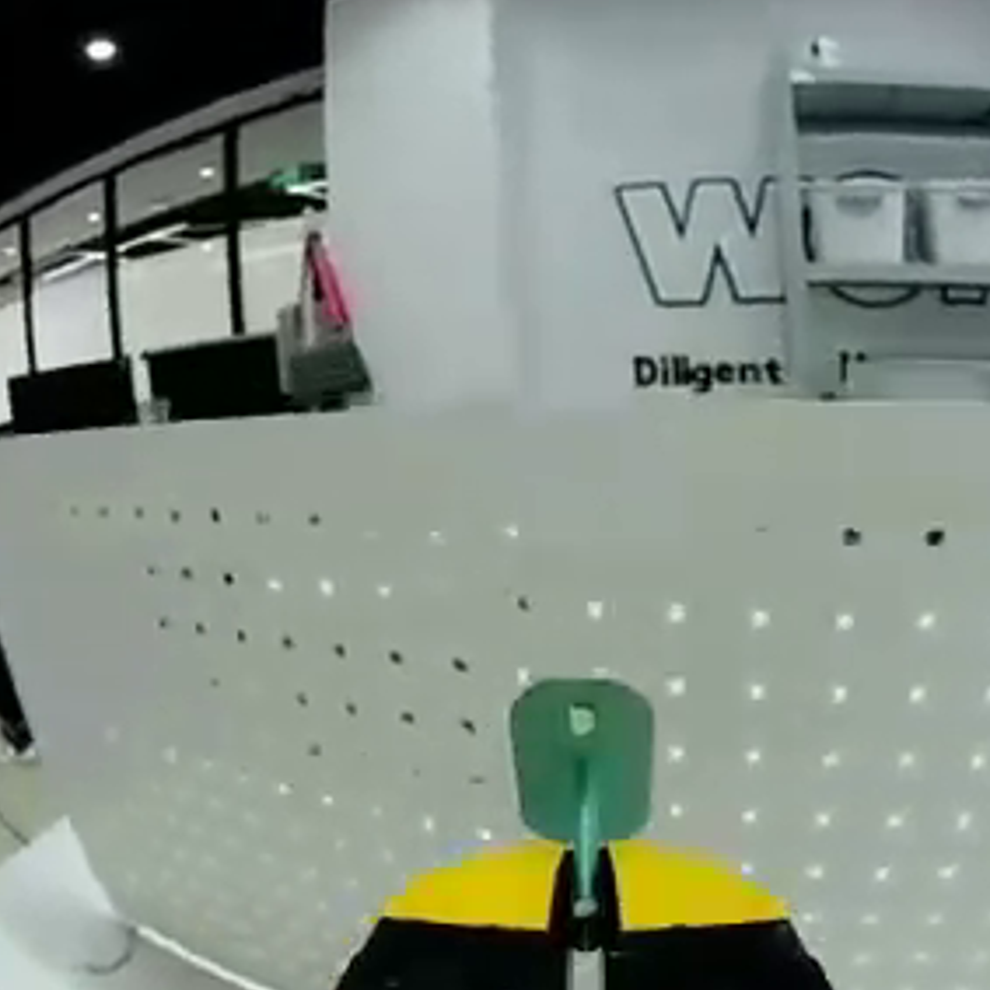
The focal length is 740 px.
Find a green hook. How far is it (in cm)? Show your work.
Location: (585, 760)
Edge pixels: (515, 787), (652, 787)
Size in the image = 652 − 515 = 137 px
Actual size ≈ 2.4 cm
Depth = focal length × actual size / size in the image = 740 × 2.4 / 137 = 13.0 cm
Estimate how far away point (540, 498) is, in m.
0.227
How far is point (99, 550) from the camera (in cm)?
29.8
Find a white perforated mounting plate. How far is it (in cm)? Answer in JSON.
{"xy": [858, 687], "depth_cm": 21.5}
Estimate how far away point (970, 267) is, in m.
1.757
